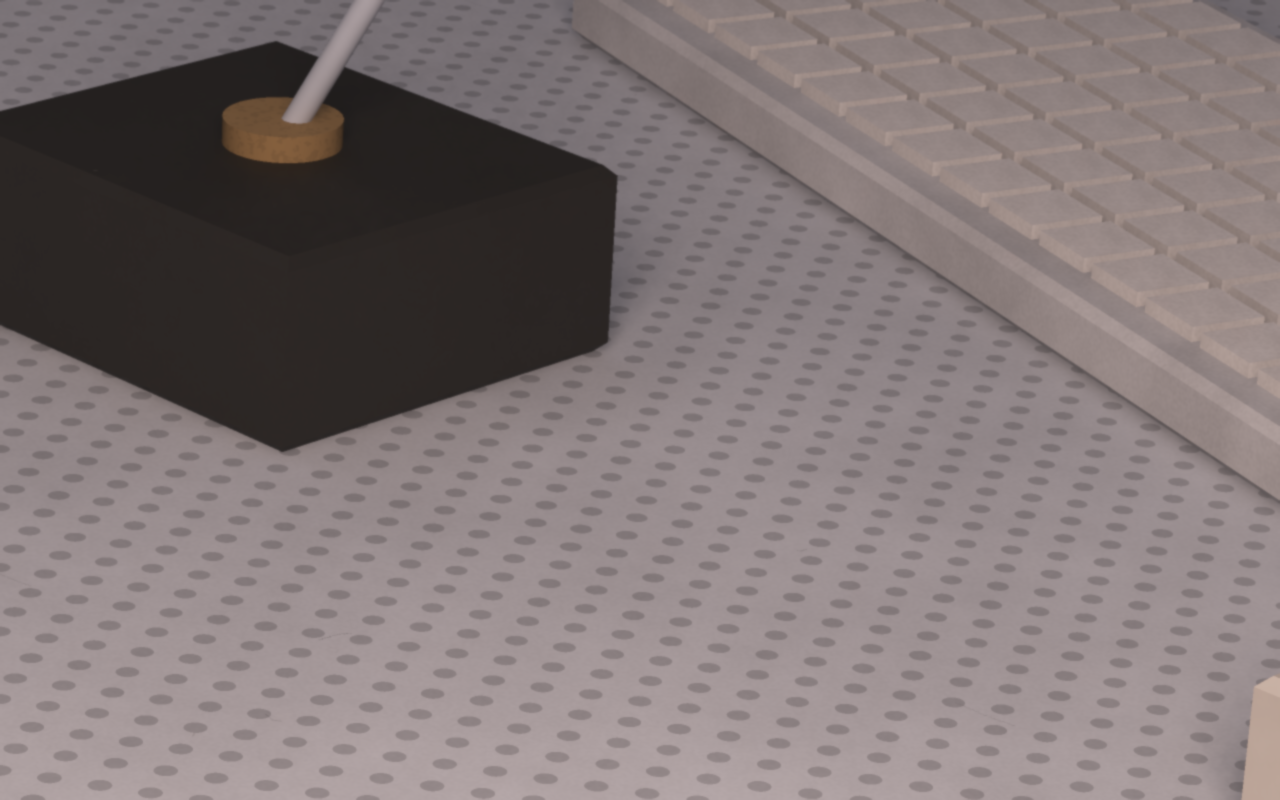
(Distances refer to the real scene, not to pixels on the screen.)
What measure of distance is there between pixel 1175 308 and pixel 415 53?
0.231 metres

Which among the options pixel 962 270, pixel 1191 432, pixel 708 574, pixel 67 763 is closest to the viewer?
pixel 67 763

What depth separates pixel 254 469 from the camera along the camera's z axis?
0.947 meters

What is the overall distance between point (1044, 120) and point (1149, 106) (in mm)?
23

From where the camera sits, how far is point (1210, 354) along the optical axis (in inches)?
38.83

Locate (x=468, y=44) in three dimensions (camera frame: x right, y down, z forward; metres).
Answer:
(-0.038, -0.078, 1.174)

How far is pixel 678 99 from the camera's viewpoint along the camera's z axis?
3.746 feet

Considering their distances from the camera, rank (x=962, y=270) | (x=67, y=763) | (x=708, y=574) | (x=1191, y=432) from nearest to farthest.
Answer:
(x=67, y=763)
(x=708, y=574)
(x=1191, y=432)
(x=962, y=270)

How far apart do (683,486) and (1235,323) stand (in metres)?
0.116

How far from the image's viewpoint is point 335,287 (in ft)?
3.113

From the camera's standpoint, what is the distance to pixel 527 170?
989 millimetres

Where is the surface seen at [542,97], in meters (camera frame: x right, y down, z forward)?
(-0.021, -0.065, 1.144)

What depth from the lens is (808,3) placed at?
1159 mm

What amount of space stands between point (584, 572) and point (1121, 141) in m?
0.221

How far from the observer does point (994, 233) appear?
104.0 centimetres

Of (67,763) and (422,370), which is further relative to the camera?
(422,370)

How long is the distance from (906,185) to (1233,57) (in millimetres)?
112

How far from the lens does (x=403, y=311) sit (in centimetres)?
96.4

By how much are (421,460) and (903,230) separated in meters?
0.148

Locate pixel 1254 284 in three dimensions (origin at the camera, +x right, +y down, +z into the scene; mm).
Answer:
(116, -22, 1013)

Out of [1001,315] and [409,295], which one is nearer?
[409,295]

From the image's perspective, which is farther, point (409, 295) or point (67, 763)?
point (409, 295)

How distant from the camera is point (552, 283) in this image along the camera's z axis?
3.251 ft
